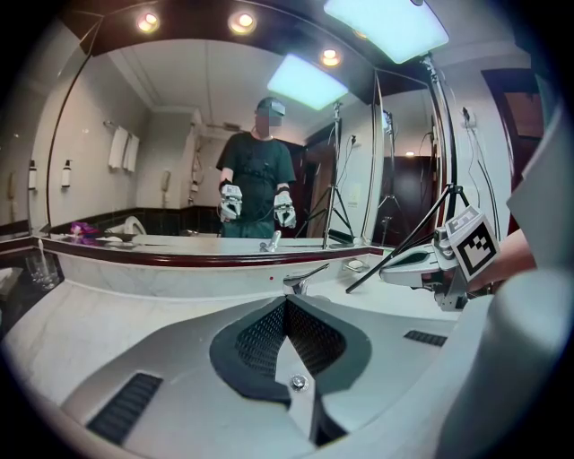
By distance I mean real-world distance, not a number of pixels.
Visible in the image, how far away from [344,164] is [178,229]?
1971 millimetres

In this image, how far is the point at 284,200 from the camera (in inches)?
28.40

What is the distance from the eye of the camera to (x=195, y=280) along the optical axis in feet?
0.98

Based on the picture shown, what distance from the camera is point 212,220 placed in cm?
206.9

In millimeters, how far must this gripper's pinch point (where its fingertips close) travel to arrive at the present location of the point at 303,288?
195

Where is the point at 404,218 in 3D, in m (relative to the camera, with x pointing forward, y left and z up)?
(0.665, -0.730, 0.056)

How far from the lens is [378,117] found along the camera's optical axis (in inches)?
28.86

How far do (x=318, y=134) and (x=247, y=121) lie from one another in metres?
1.05

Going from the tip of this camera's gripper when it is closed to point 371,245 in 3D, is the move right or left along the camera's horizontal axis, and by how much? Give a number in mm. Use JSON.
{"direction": "right", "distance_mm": 407}

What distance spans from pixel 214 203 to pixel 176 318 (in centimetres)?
209.9

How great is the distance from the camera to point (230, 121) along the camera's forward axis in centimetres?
159.0

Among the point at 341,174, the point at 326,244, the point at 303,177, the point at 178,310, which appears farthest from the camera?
the point at 303,177

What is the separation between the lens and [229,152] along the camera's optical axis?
0.78 metres

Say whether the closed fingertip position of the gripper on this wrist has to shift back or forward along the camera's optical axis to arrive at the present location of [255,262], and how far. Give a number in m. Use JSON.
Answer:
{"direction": "forward", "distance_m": 0.242}

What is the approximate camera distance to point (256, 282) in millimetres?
369

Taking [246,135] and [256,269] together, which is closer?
[256,269]

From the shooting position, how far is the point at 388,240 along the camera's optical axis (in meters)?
0.75

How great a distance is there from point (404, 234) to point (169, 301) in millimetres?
1123

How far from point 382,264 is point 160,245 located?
1.02m

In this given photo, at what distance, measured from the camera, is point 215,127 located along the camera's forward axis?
1662 millimetres

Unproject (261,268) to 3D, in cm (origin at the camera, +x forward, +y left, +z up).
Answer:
(36.5, 6.5, -11.5)

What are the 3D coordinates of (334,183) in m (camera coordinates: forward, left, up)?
(0.775, -0.308, 0.271)

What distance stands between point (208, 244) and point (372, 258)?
87.9 cm

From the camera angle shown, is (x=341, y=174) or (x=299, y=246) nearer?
(x=299, y=246)

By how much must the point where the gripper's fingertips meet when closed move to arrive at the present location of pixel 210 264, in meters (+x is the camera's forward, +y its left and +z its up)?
(0.195, 0.193, -0.038)

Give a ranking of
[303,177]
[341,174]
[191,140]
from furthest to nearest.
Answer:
[303,177] > [191,140] > [341,174]

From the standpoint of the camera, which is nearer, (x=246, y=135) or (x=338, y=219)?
(x=246, y=135)
